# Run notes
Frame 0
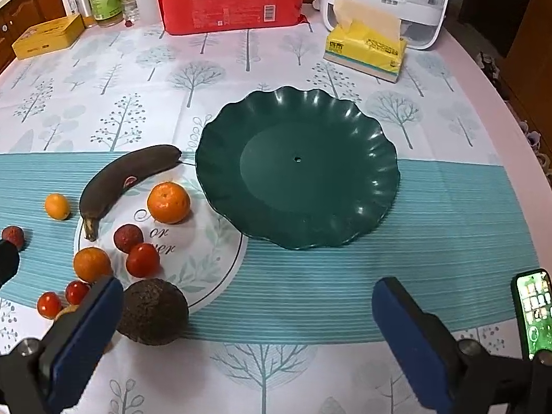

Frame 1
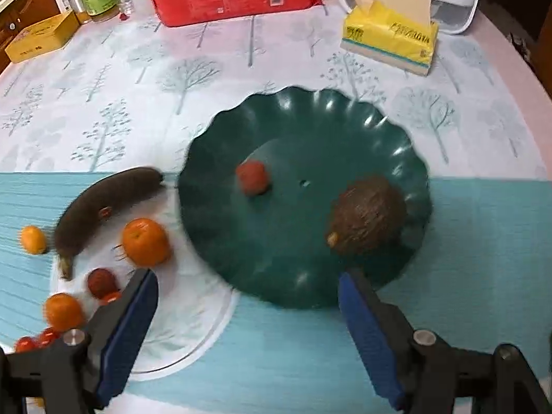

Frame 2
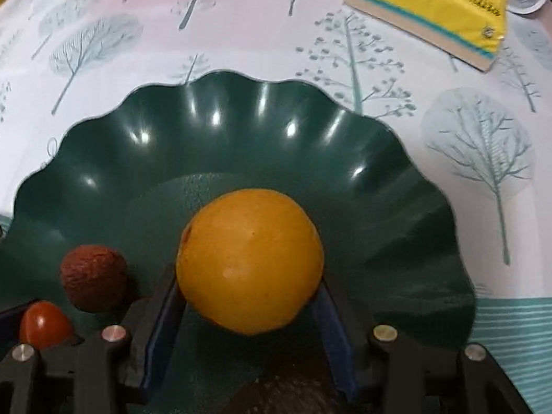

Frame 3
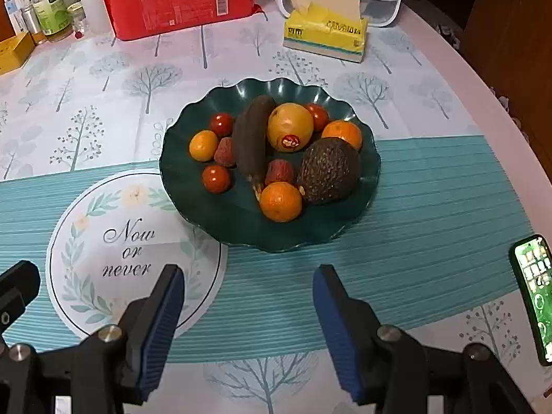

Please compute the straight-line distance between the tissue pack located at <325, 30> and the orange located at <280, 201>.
~325 millimetres.
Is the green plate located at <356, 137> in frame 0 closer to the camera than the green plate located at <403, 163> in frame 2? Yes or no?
No.
